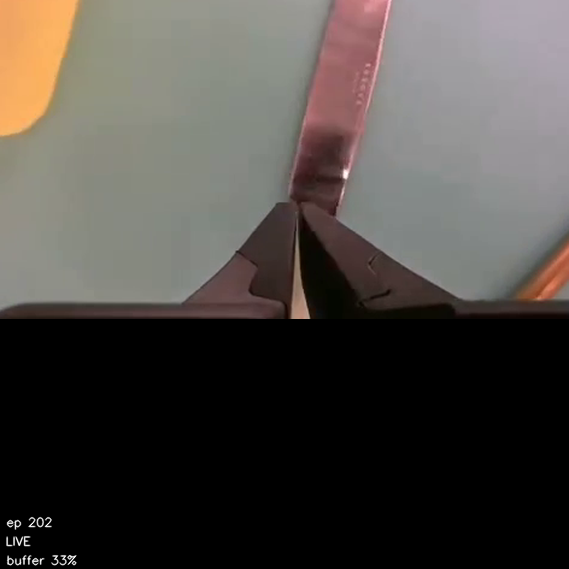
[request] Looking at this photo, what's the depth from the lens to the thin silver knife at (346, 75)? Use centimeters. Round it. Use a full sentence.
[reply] Seen from the camera, the thin silver knife at (346, 75) lies at a depth of 14 cm.
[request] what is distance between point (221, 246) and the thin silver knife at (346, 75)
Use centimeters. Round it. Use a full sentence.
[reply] The estimated distance from the thin silver knife at (346, 75) to point (221, 246) is 8 cm.
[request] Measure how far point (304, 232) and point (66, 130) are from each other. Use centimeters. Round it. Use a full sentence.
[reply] Taking depth into account, point (304, 232) and point (66, 130) are 10 cm apart.
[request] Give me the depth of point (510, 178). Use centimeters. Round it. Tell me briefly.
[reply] From the lens, point (510, 178) is about 14 cm away.
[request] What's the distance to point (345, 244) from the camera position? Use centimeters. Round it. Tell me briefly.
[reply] The camera sees point (345, 244) at a depth of 8 cm.
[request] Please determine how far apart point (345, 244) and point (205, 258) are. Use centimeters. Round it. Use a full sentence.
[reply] Measured in 3D, the distance from point (345, 244) to point (205, 258) is 8 cm.
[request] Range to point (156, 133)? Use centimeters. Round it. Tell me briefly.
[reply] In camera coordinates, point (156, 133) has a depth of 14 cm.
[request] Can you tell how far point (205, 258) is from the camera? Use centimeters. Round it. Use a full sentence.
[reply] From the viewpoint of this photo, point (205, 258) is 14 cm away.
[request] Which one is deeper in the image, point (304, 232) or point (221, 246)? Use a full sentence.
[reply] As for point (221, 246) and point (304, 232), the farther away is point (221, 246).
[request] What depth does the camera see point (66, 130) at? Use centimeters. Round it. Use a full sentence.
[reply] Relative to the camera, point (66, 130) sits at a depth of 14 cm.
